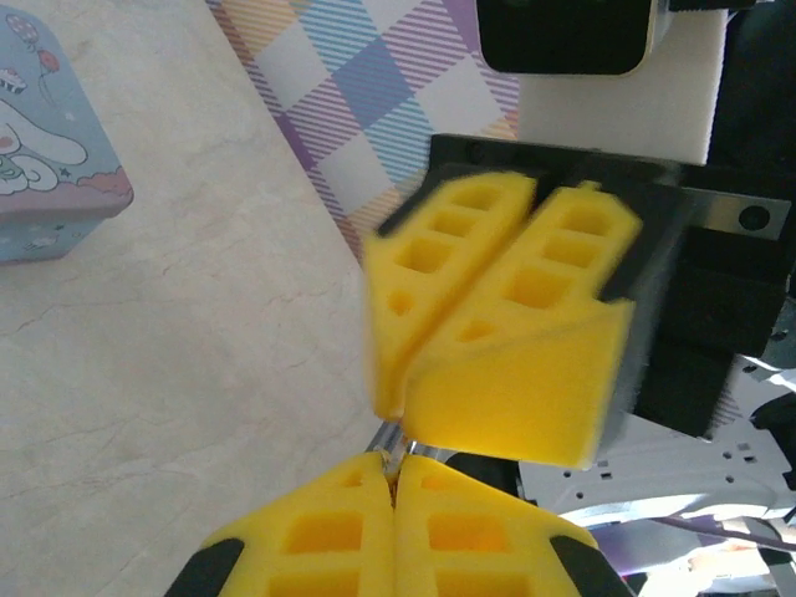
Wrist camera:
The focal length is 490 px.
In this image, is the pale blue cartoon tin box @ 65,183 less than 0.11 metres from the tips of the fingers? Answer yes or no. No
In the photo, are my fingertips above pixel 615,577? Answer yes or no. Yes
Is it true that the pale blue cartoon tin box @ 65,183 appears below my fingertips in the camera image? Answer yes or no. No
